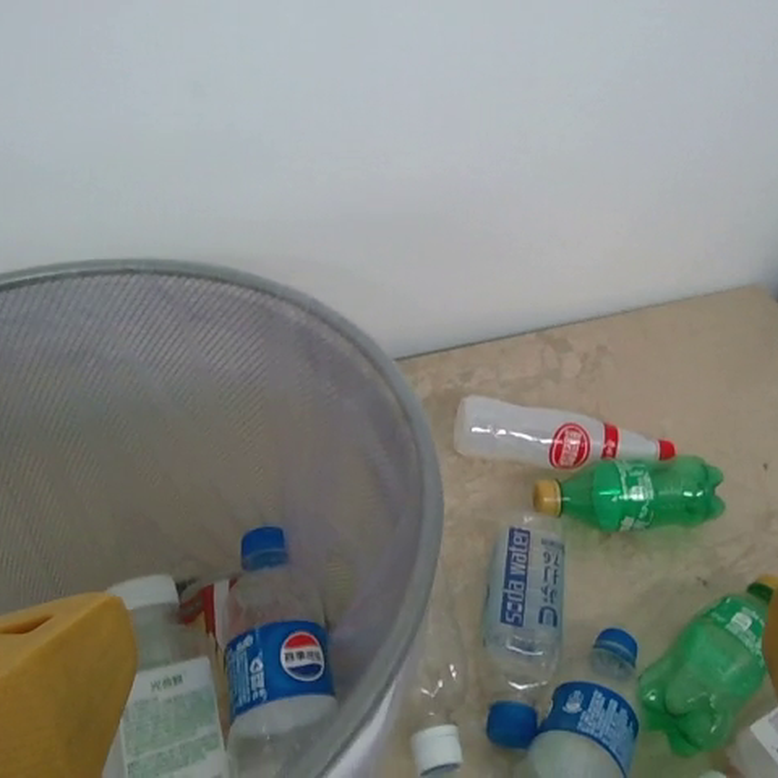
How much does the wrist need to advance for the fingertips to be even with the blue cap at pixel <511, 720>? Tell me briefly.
Estimated 19.5cm.
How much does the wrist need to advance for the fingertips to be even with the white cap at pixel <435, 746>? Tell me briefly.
Estimated 17.6cm.
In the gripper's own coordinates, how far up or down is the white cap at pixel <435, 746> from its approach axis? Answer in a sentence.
For the arm to point straight at the white cap at pixel <435, 746>, its up/down shift in the gripper's own frame is 29.1cm down.
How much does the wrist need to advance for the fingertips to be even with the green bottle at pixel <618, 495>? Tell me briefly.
Estimated 35.4cm.
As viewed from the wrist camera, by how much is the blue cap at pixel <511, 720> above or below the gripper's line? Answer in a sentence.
The blue cap at pixel <511, 720> is 29.3cm down.
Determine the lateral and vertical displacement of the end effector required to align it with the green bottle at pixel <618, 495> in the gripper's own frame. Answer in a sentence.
The sideways and vertical offset from the gripper's axis to the green bottle at pixel <618, 495> is 14.3cm to the right and 23.4cm down.
